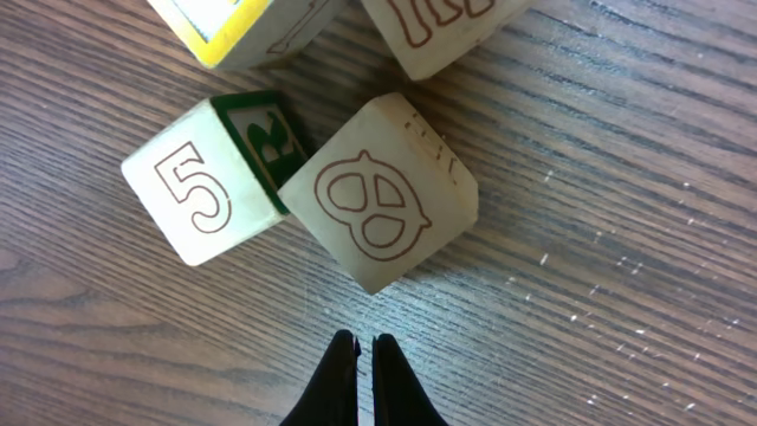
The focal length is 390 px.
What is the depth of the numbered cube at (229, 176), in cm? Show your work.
True span ≈ 2.8 cm
Endpoints: (186, 114), (265, 227)
Span in the image = sqrt((265 - 186)^2 + (227 - 114)^2) = 138 px
Depth = focal length * true span / span in the image = 390 * 2.8 / 138 = 7.9 cm
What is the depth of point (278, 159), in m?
0.090
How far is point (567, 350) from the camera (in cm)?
10.9
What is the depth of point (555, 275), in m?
0.103
